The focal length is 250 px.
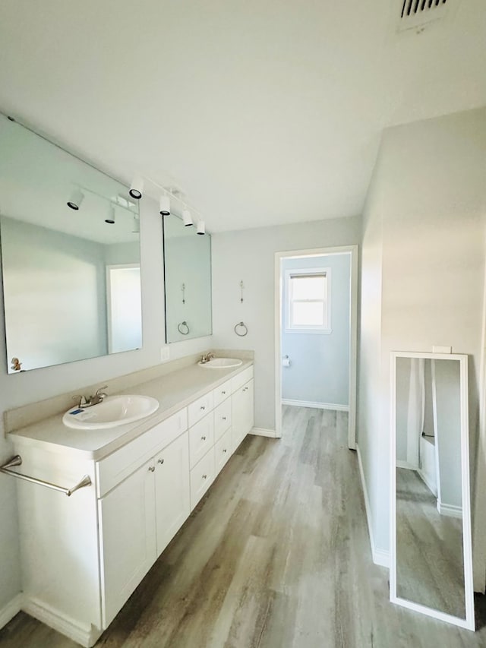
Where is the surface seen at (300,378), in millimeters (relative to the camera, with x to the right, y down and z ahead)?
(894, 853, 3896)

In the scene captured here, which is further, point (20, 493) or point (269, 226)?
point (269, 226)

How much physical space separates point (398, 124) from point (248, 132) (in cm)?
77

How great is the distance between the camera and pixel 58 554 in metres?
1.13

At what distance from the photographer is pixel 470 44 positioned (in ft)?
2.93

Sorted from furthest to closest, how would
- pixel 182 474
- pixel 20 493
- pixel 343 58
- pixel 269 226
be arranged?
pixel 269 226 → pixel 182 474 → pixel 20 493 → pixel 343 58

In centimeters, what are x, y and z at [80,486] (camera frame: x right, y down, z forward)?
(-66, 66, 101)

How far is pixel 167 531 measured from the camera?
4.70 feet

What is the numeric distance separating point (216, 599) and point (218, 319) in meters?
2.33

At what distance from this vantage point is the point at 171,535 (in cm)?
147

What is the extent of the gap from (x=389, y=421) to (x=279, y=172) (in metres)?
1.74

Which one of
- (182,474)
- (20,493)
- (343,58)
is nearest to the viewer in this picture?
(343,58)

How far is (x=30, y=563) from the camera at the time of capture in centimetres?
121

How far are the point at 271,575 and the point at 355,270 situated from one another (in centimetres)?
248

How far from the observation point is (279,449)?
2.67m

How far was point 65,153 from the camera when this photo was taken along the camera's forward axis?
4.74 ft

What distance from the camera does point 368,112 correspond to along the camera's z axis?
1205mm

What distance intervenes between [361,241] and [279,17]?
1.97 meters

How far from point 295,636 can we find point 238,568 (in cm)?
40

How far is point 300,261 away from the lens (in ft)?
12.5

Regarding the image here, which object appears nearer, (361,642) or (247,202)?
(361,642)

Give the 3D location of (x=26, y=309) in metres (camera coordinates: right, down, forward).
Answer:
(-1.10, -0.07, 1.27)
